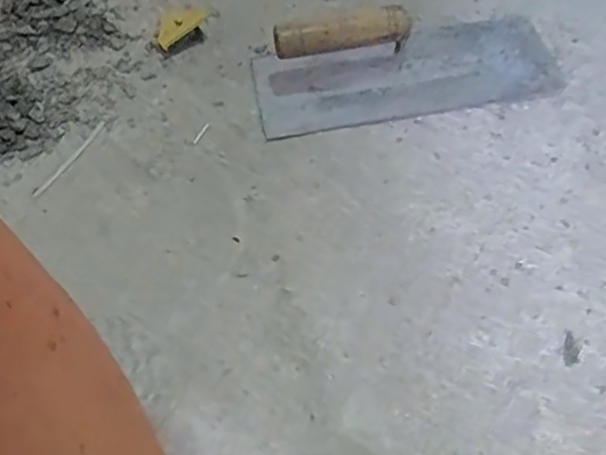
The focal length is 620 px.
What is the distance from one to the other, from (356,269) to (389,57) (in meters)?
0.219

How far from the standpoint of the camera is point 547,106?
591mm

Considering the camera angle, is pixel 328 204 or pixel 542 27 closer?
pixel 328 204

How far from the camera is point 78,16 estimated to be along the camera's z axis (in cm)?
64.1

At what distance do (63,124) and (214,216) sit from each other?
175mm

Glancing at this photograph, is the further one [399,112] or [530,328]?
[399,112]

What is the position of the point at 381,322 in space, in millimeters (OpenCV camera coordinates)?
(60, 73, 477)

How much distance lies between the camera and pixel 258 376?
1.493 feet

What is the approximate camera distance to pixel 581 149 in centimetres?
56.1

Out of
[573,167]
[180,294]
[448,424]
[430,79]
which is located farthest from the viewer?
[430,79]

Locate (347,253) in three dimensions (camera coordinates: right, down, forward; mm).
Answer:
(36, 21, 507)

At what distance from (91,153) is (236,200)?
0.145m

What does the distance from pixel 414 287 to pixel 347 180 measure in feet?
0.371

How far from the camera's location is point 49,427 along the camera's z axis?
0.701ft

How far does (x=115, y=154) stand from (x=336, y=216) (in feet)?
0.692

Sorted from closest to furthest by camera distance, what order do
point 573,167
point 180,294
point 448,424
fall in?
point 448,424 < point 180,294 < point 573,167

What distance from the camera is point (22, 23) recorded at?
0.632 meters

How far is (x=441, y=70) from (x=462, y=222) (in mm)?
178

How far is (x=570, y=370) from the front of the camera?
1.498ft

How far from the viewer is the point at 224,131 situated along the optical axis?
57.8 cm

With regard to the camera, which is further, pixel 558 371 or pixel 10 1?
pixel 10 1

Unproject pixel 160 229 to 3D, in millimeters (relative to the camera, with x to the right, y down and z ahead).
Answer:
(-121, 1, 518)

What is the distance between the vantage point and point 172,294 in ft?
1.610
